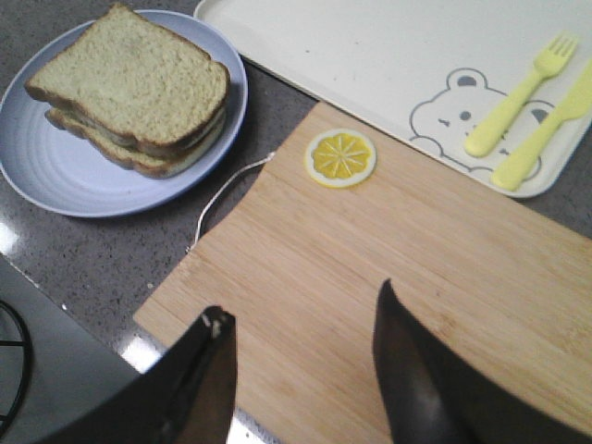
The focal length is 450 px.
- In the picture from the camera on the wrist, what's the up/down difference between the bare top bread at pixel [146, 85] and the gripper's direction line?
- up by 3.6cm
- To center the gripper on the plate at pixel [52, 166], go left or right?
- left
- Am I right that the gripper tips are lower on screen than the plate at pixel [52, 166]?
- yes
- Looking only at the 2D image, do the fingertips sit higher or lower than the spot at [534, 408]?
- higher
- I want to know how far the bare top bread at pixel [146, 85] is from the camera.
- approximately 37.5cm
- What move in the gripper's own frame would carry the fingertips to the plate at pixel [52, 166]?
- left by 22.2cm, then down by 3.7cm, then forward by 30.2cm
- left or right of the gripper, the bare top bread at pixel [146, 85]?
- left
